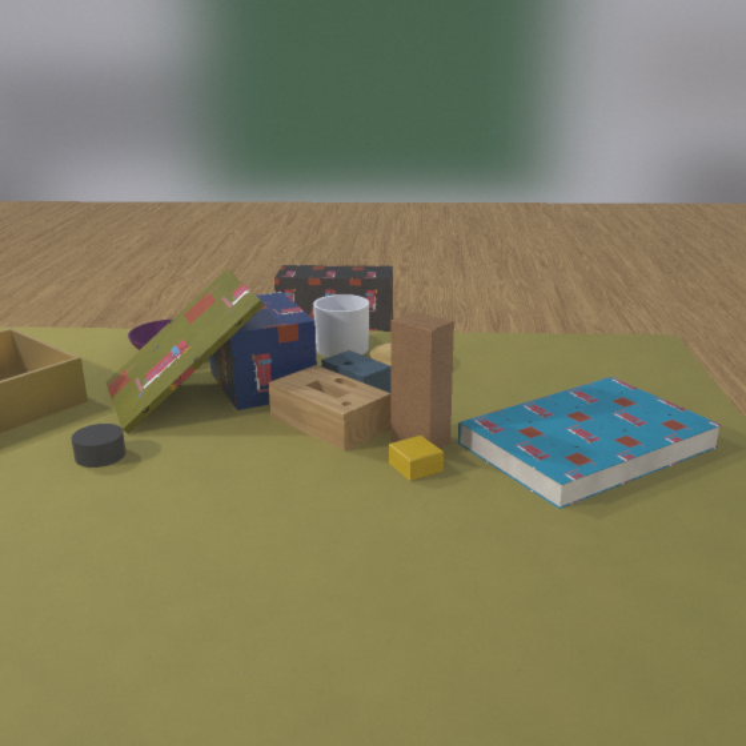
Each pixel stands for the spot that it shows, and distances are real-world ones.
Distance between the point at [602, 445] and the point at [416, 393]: 0.187 m
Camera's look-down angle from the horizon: 23 degrees
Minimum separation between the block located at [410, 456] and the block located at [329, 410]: 0.051 m
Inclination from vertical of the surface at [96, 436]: 90 degrees
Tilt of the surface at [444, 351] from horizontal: 90 degrees
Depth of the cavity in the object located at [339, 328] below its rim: 0.062 m
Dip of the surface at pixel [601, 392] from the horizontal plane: 0 degrees
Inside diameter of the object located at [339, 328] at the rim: 0.067 m
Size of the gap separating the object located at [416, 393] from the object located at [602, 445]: 0.008 m
